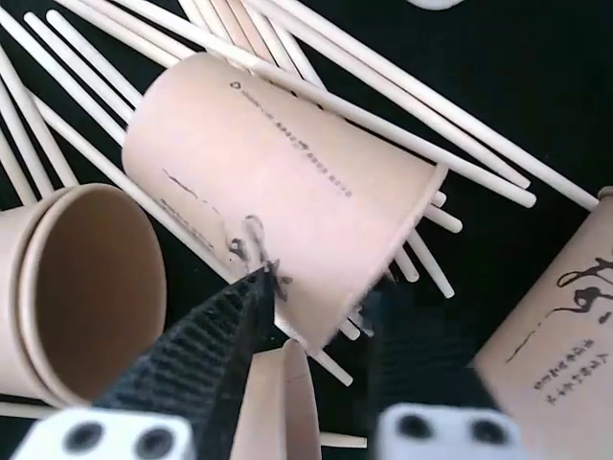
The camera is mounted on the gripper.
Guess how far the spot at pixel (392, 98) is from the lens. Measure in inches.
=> 7.0 in
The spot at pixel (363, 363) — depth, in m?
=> 0.191 m
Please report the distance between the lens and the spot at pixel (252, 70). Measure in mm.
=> 174 mm
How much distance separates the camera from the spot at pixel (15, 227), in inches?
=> 5.1 in
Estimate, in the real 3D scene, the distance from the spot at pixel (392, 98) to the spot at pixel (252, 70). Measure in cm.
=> 5.7 cm
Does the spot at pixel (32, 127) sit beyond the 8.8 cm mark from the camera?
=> yes
